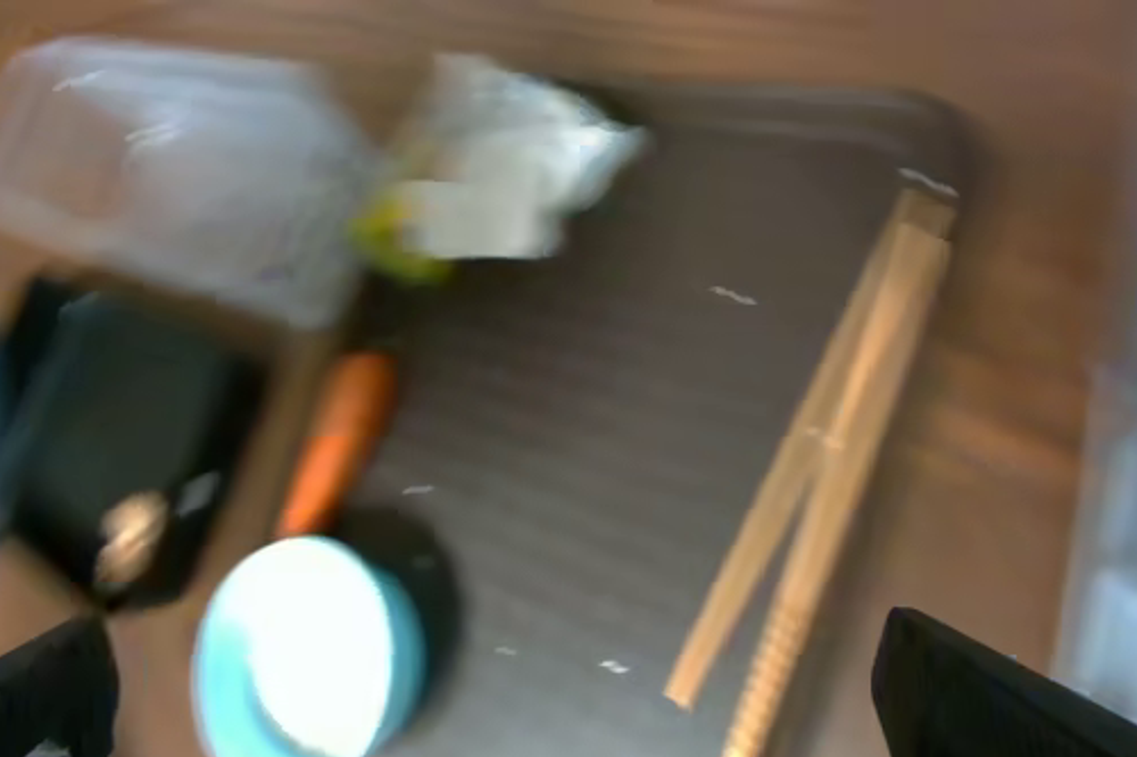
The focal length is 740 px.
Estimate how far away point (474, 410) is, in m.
0.398
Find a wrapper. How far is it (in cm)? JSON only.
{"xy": [505, 169], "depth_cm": 39.4}
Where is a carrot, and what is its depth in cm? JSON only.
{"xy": [337, 437], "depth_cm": 40.8}
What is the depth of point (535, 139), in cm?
38.9
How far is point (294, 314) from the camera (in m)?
0.462
